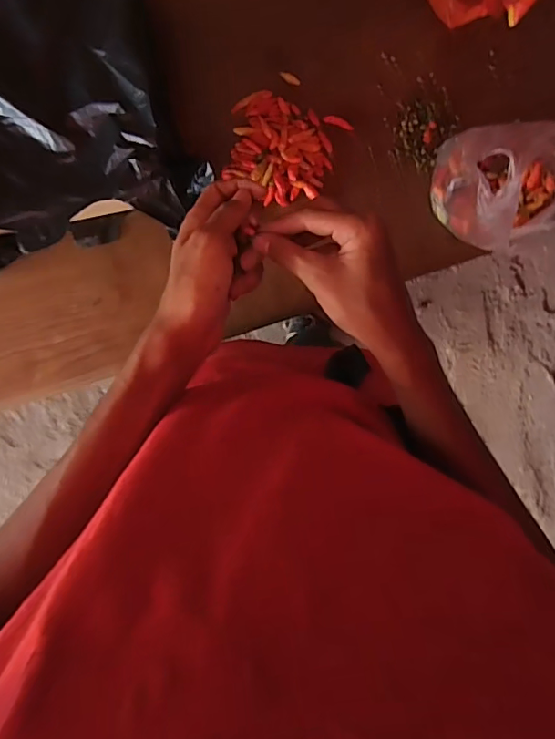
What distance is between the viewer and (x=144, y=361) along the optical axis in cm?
33.9

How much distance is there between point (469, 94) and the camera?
684 millimetres

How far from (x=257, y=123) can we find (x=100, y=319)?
0.33 meters

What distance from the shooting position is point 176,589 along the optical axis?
0.743 feet

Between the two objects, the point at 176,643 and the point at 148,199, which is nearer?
the point at 176,643

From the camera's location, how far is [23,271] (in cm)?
65.7

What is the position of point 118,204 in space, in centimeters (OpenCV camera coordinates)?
(-16.5, -17.3, 52.0)

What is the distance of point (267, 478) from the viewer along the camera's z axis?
0.30 metres

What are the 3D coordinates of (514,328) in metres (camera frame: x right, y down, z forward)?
(0.673, -0.125, 1.466)

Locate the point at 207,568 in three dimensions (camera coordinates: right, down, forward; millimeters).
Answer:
(-30, 83, 239)

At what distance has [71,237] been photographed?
2.138 feet

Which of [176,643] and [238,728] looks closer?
[238,728]

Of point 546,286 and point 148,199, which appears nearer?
point 148,199

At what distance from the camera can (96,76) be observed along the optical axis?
52.3 centimetres

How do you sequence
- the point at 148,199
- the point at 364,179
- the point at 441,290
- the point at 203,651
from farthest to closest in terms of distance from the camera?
the point at 441,290
the point at 364,179
the point at 148,199
the point at 203,651

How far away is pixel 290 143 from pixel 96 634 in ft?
1.95

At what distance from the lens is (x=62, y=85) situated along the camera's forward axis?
0.53 metres

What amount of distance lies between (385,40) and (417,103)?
3.77 inches

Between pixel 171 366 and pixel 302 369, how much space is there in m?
0.14

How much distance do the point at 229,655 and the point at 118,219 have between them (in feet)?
1.88

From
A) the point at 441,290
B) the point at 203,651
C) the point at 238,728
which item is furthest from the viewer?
the point at 441,290

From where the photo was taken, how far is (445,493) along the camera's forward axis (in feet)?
1.04

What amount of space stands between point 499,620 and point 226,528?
12.4 cm
